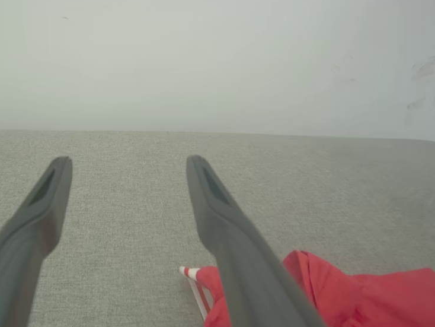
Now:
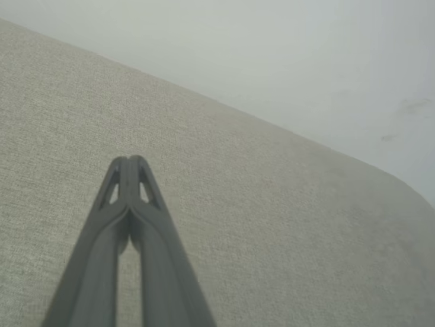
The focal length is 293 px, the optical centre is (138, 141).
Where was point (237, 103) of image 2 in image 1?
[247, 124]
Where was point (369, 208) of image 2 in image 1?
[410, 191]
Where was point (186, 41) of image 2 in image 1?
[177, 88]
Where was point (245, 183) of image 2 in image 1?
[267, 213]
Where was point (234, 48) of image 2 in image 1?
[223, 78]
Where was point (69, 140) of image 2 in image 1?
[91, 229]
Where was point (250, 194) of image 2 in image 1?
[275, 224]
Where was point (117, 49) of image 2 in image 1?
[119, 116]
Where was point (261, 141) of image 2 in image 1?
[275, 161]
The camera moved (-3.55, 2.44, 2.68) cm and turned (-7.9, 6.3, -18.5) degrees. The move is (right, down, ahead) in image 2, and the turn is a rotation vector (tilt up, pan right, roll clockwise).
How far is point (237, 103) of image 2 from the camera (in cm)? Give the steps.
Match in image 1: (247, 124)
Lens distortion: small
Without the rotation = (247, 124) rotated by (7.9, -6.3, 18.5) degrees = (219, 115)
Parallax in x = 219 - 237 = -18 px
Pixels from centre = 219 - 138 = 81 px
Depth = (focal length * move right - pixels from centre * move ahead) / parallax = (293 * (-3.55) - 81 * 2.68) / (-18) = (-1040.15 - 217.08) / (-18) = -1257.23 / (-18) = 69.8 cm
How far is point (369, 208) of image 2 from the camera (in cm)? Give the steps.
Match in image 1: (410, 191)
Lens distortion: too large to triangulate
Estimated depth ~ 39.9 cm
